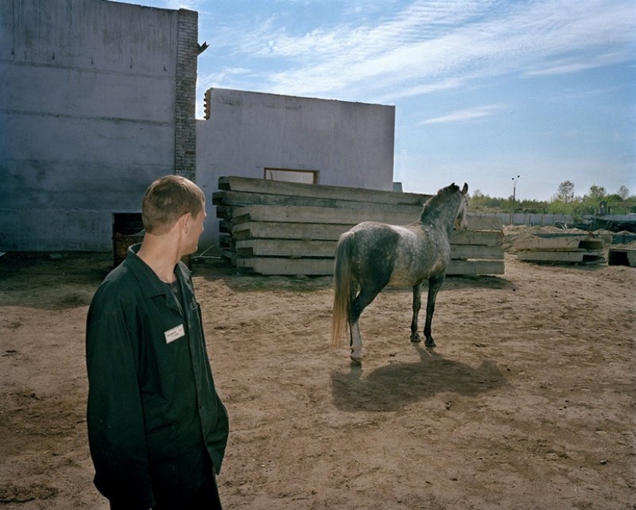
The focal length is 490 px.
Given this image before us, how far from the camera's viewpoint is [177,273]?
203 centimetres

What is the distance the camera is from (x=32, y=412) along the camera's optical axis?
410 cm

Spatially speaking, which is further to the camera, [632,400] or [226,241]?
[226,241]

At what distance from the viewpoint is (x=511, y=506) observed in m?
2.87

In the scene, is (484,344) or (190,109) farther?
(190,109)

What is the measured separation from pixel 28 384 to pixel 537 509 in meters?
4.42

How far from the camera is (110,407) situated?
62.8 inches

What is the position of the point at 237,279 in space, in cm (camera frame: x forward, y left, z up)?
(991, 162, -50)

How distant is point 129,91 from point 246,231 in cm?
671

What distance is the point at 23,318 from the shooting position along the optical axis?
23.0 ft

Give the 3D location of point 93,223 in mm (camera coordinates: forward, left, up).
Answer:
(13602, 6216, 876)

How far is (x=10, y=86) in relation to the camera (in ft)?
43.0

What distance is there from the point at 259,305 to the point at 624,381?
5.13m

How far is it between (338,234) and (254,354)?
17.5 feet

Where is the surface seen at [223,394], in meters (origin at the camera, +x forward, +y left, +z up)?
(4.57, 0.88, -1.30)

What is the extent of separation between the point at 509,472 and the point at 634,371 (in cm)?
313

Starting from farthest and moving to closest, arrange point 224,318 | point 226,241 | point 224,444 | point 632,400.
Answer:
point 226,241
point 224,318
point 632,400
point 224,444

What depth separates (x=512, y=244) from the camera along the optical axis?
1922cm

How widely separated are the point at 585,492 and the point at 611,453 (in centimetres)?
71

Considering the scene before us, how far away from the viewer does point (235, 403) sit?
4.38 m

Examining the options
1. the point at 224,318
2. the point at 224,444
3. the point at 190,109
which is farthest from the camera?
the point at 190,109

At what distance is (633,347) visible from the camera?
6.46m

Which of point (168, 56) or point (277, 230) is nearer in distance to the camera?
point (277, 230)
